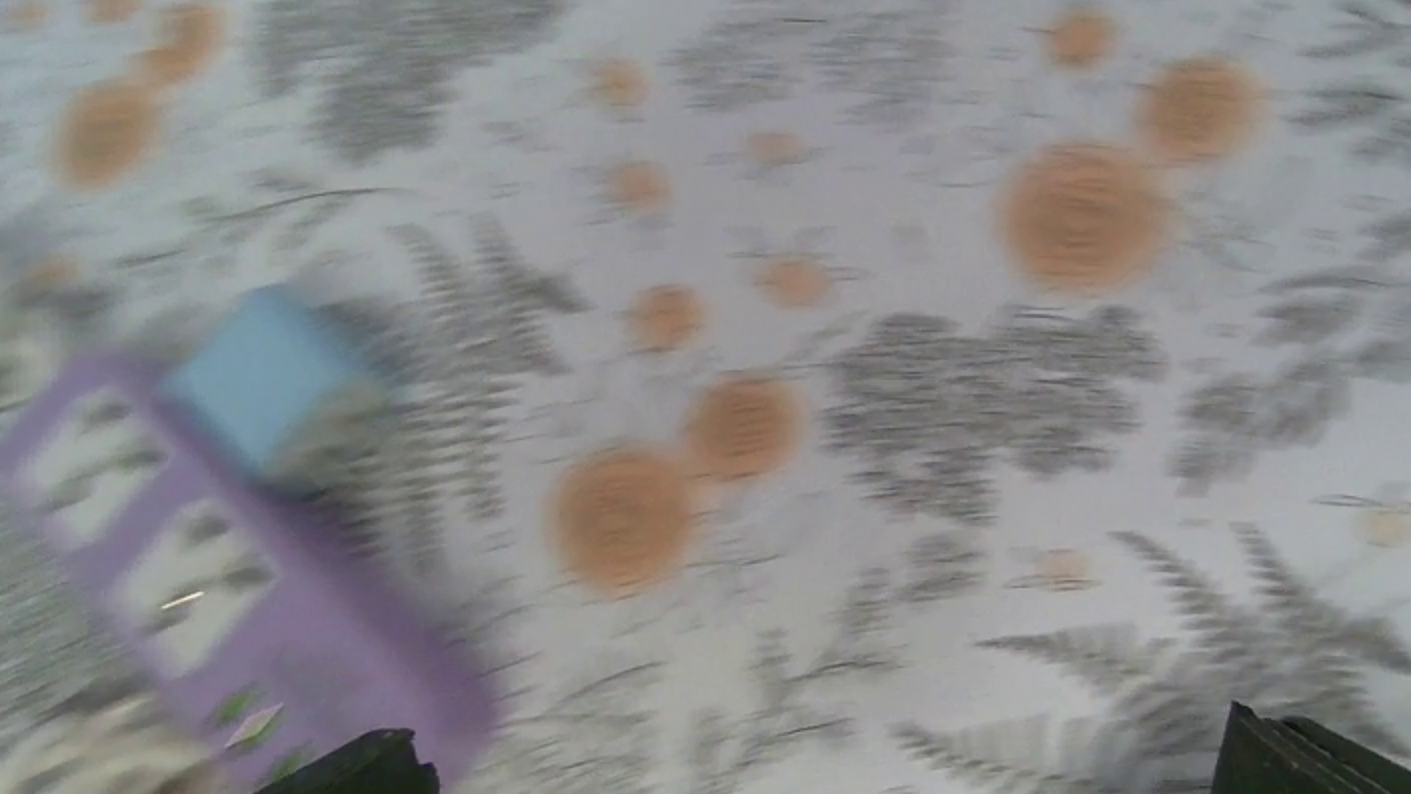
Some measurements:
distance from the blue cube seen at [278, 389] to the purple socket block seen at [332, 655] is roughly 3 inches
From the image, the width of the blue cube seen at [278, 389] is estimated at 2 inches.
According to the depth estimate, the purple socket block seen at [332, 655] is 8 inches from the camera.
